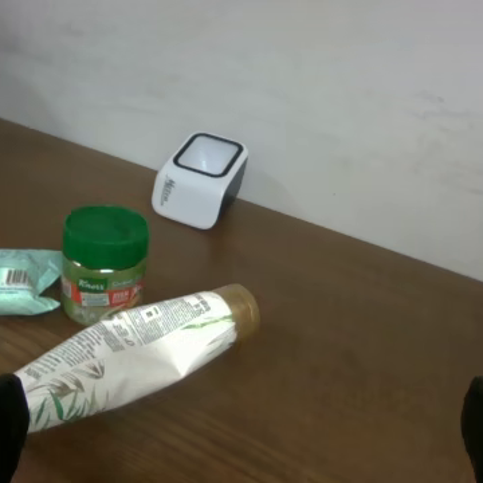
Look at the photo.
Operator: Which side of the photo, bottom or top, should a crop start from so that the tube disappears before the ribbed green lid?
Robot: Bottom
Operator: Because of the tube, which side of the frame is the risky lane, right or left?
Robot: Left
